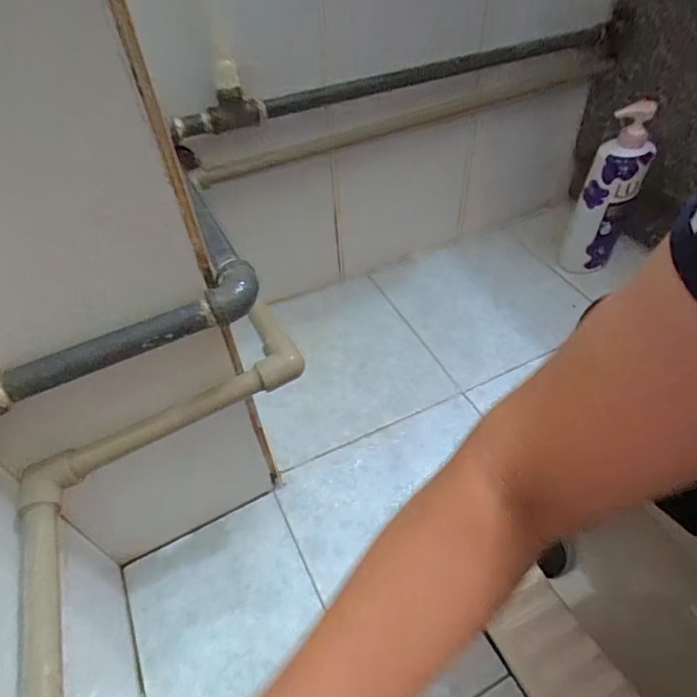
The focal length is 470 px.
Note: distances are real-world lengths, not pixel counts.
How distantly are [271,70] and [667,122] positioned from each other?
0.590 m

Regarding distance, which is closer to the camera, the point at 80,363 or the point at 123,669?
the point at 80,363

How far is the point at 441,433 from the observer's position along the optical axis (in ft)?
2.106

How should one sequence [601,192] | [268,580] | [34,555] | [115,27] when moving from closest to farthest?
[115,27] → [34,555] → [268,580] → [601,192]

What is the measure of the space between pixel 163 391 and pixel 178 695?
0.291 meters

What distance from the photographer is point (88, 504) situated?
51.9cm

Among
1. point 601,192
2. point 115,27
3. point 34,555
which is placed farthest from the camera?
point 601,192

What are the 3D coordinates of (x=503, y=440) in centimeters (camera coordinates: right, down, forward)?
(8.6, 5.1, 26.5)

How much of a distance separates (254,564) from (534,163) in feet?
2.792

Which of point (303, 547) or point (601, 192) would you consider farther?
point (601, 192)

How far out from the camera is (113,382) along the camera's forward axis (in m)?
0.388

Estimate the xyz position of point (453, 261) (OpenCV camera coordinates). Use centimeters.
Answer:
(19.2, -15.9, 86.9)

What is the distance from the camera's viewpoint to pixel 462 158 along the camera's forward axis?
0.811m

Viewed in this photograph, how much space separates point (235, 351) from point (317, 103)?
14.44 inches

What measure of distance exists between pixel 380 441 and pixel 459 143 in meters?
0.500

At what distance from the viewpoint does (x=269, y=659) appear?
46.7cm

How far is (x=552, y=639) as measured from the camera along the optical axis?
48.4cm

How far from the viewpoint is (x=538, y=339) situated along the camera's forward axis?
734 millimetres

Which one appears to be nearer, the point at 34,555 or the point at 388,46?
the point at 34,555

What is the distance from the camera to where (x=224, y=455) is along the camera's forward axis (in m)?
0.581

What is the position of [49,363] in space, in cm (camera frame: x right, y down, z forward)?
(-19.4, 1.0, 30.8)

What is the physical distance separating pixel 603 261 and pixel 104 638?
88.4 centimetres

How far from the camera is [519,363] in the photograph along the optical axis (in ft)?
2.338
